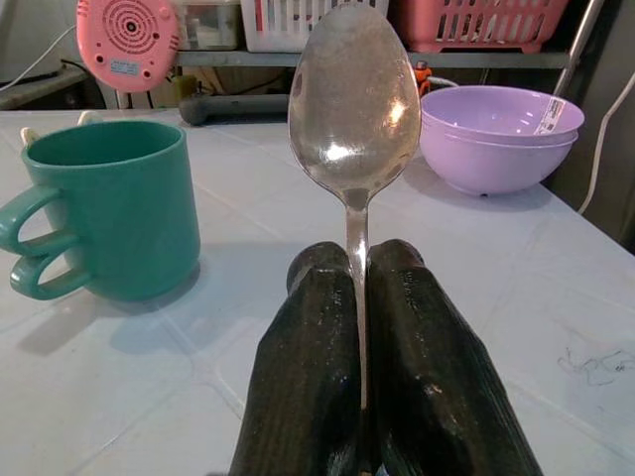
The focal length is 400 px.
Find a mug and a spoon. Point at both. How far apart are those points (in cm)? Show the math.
Mug: pixel (113, 190), depth ≈ 18.8 cm
Spoon: pixel (353, 103), depth ≈ 12.0 cm
Difference across the image ≈ 10.8 cm
Depth difference = 18.8 − 12.0 = 6.8 cm
Total distance = √(difference across the image² + depth difference²) = √(10.8² + 6.8²) = 12.8 cm
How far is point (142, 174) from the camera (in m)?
0.191
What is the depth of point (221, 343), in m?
0.216
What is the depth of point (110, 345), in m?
0.213
